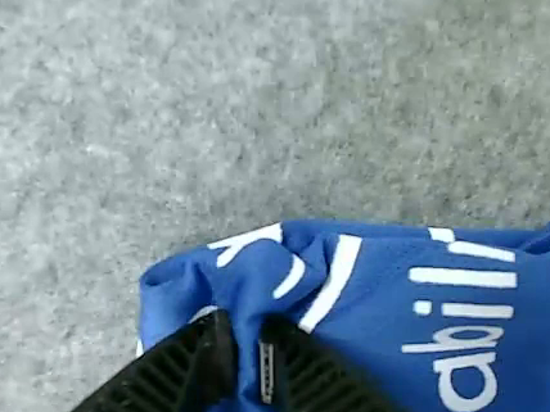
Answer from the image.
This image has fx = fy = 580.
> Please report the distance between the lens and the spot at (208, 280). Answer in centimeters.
Roughly 12.0 cm from the viewpoint.
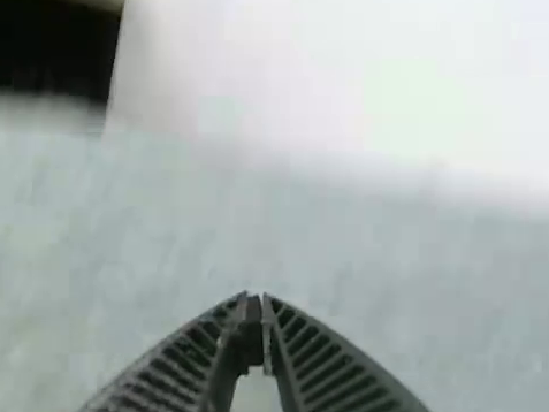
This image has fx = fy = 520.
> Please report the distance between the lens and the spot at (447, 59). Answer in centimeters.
Roughly 63.3 cm from the viewpoint.
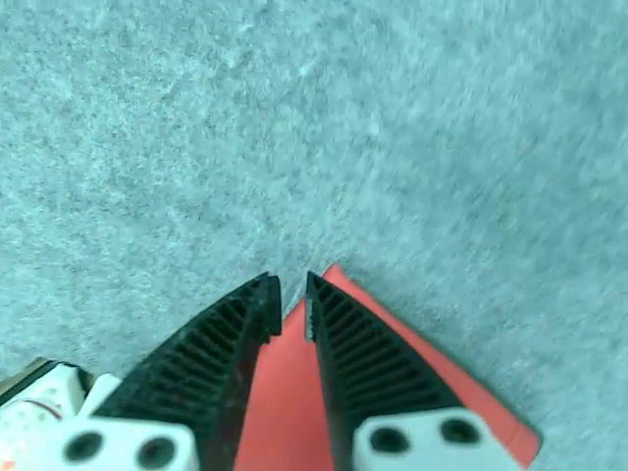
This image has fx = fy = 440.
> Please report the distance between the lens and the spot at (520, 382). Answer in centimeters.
Roughly 28.3 cm from the viewpoint.
